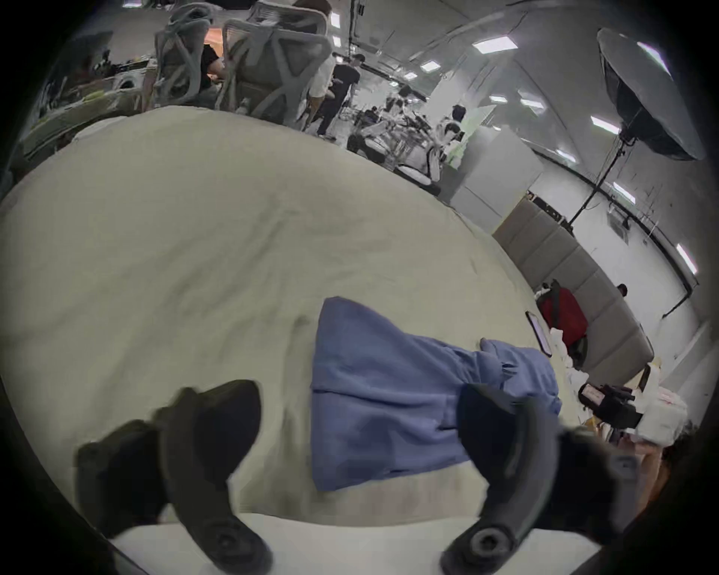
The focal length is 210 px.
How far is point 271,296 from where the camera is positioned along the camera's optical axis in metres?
0.182

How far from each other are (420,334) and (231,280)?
21.2 cm

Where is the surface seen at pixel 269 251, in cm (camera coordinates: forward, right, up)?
(21.6, -9.9, 4.0)

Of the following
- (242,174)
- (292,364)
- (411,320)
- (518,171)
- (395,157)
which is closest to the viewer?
(292,364)

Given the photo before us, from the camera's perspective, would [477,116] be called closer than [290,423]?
No

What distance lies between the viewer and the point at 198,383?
0.107m

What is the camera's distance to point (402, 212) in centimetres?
51.9

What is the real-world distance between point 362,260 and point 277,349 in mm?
171

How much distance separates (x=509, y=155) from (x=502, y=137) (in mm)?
286

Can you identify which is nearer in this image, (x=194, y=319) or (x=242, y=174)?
(x=194, y=319)

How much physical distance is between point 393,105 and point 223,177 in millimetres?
3539

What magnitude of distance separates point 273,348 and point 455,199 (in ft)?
11.034

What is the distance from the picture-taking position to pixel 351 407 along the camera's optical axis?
14.1cm

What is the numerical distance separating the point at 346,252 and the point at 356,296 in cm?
7.4

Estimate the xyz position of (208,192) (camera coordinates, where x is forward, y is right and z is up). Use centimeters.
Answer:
(22.8, -21.0, 13.2)

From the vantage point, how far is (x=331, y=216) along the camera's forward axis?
1.076ft

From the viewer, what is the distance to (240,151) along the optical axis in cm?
36.0

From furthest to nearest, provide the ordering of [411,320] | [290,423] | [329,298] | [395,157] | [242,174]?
[395,157], [242,174], [411,320], [329,298], [290,423]

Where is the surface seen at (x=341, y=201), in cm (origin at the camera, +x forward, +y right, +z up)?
(38.9, -3.6, 16.7)

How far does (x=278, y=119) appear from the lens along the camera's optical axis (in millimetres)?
770

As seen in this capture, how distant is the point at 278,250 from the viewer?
224 millimetres

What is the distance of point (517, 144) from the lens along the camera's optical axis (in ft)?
6.716

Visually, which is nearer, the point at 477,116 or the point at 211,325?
the point at 211,325
